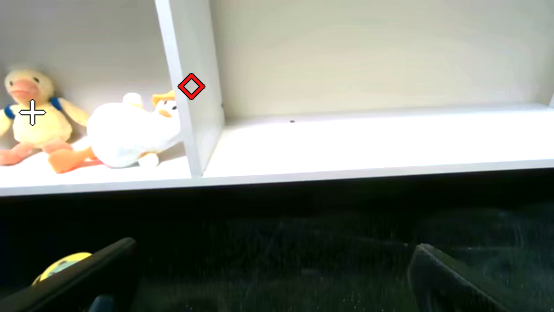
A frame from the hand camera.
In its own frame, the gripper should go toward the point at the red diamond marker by 9 cm to the left and 0 cm up.
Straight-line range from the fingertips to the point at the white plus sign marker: 44 cm.
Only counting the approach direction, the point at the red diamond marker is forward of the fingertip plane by 22 cm.
